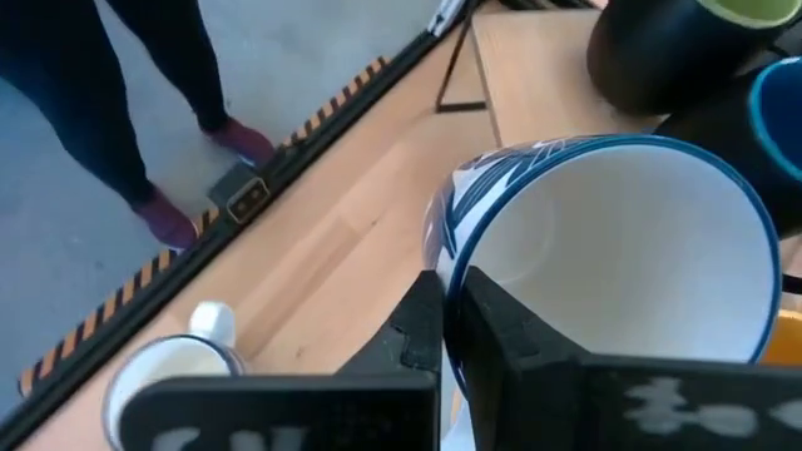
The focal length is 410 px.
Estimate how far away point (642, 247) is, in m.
0.130
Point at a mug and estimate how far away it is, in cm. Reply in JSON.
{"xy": [672, 45], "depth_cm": 25.0}
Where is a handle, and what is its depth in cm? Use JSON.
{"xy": [209, 313], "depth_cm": 37.8}
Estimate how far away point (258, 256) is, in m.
0.421
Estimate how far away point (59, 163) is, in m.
1.202
